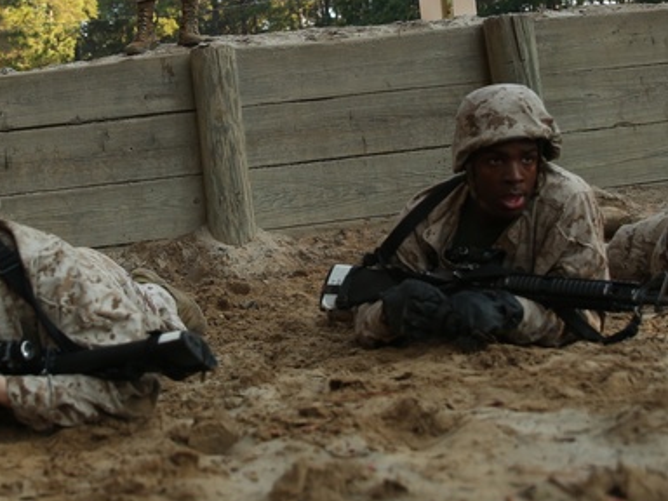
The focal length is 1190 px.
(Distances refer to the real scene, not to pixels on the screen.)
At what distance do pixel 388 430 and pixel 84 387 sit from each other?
3.44 ft

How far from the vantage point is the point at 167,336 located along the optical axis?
385cm

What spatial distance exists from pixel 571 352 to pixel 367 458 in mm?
1442

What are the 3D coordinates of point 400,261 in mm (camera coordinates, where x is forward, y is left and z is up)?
(5274, -287, -43)

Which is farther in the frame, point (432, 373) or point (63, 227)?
point (63, 227)

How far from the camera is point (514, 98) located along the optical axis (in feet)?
15.8

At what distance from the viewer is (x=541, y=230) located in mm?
4999

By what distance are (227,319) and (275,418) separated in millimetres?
2312

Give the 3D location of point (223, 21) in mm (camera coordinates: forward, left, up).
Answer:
(52059, 4908, 10169)

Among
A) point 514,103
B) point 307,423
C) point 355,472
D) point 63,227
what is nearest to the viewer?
point 355,472

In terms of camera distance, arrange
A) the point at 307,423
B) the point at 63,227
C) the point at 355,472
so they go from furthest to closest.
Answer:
the point at 63,227, the point at 307,423, the point at 355,472

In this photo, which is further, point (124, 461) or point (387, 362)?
point (387, 362)

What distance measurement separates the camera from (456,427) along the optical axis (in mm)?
3673

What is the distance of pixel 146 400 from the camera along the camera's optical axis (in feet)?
13.6

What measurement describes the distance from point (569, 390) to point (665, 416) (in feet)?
1.62

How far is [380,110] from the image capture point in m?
8.01

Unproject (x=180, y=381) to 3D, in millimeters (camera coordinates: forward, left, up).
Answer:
(4776, 616, -518)

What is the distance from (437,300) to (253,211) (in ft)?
10.7

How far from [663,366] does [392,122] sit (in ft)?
13.2

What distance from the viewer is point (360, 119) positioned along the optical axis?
7.98 meters

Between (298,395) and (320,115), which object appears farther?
(320,115)

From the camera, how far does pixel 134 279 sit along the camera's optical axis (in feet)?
16.7

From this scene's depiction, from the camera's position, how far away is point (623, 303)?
4.59m
